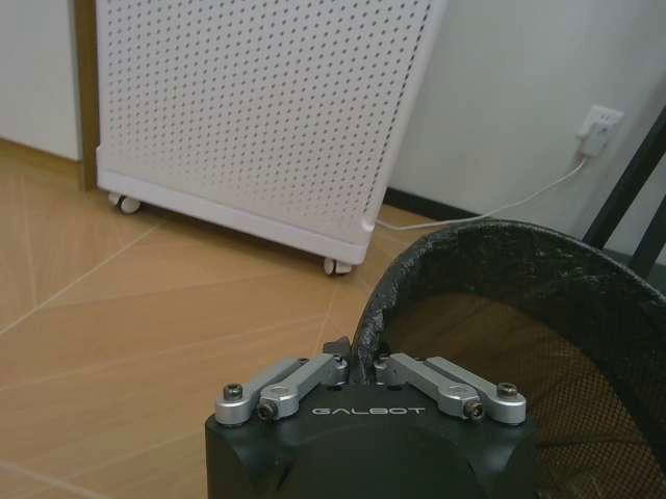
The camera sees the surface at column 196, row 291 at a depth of 71.7 centimeters.
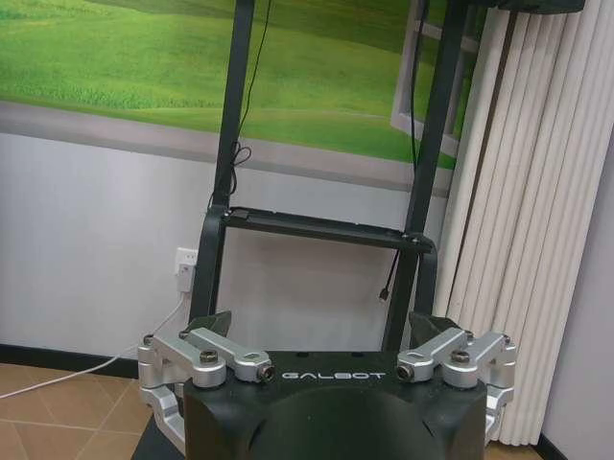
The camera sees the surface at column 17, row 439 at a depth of 86.7 centimeters.
